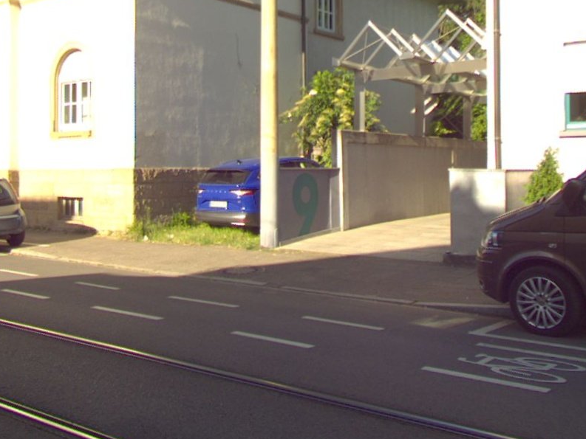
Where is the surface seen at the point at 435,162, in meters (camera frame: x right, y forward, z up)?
(3.61, 19.02, 1.42)

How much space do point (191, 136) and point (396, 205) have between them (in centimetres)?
505

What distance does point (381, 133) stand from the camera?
2016 centimetres

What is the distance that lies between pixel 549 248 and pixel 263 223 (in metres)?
6.99

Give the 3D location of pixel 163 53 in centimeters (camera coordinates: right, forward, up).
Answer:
(-297, 1651, 371)

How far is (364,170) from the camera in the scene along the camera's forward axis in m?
16.2

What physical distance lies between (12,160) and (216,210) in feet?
20.5

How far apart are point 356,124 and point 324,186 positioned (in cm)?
488

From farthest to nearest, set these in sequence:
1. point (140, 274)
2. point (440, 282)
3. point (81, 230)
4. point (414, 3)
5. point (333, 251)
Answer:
1. point (414, 3)
2. point (81, 230)
3. point (333, 251)
4. point (140, 274)
5. point (440, 282)

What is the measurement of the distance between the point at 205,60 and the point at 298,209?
17.6 ft

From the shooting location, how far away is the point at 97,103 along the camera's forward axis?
16.5m

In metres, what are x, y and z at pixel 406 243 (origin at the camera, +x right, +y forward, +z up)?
(2.09, 14.09, -0.42)

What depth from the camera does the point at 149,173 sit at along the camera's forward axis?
1625 cm

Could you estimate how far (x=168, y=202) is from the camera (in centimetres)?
1680

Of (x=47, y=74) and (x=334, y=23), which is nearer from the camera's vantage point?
(x=47, y=74)

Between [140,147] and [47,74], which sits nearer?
[140,147]

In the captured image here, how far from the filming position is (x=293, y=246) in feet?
46.3

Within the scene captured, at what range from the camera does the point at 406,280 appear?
10.8 metres

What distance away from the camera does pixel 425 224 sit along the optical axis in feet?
56.8

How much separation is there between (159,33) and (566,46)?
28.4 feet

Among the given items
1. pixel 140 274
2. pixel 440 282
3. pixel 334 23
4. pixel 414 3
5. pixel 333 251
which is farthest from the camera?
pixel 414 3

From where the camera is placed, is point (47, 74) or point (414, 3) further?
point (414, 3)

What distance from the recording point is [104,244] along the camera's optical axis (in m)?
16.0
